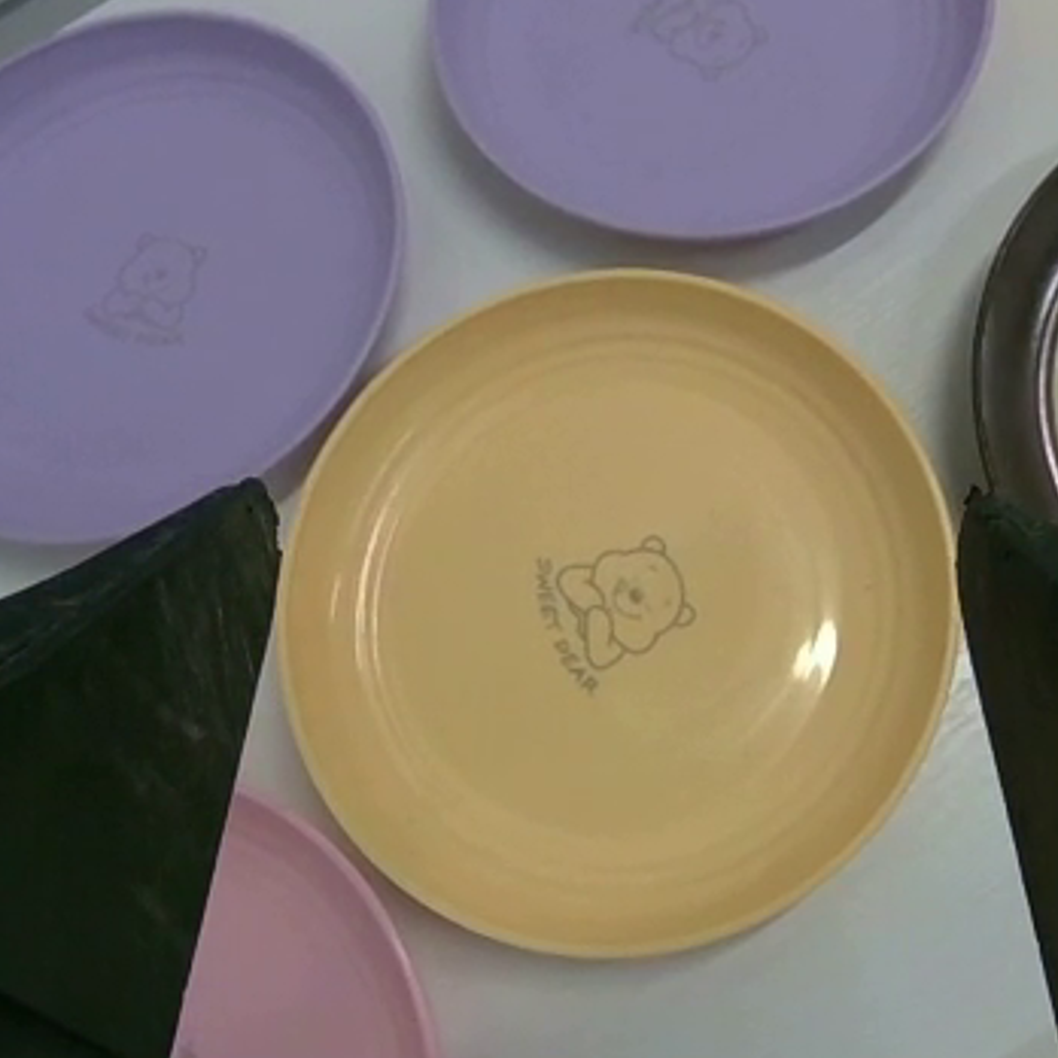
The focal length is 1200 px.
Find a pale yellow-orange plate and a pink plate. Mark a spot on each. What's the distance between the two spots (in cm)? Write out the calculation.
Pale yellow-orange plate: at (621, 588), depth ≈ 36.7 cm
Pink plate: at (305, 998), depth ≈ 33.0 cm
Gap across the image ≈ 13.9 cm
Depth gap = 36.7 - 33.0 = 3.7 cm
Distance = √(gap across the image² + depth gap²) = √(13.9² + 3.7²) = 14.4 cm
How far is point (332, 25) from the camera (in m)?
0.459
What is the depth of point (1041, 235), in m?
0.371
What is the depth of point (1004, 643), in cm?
12.8
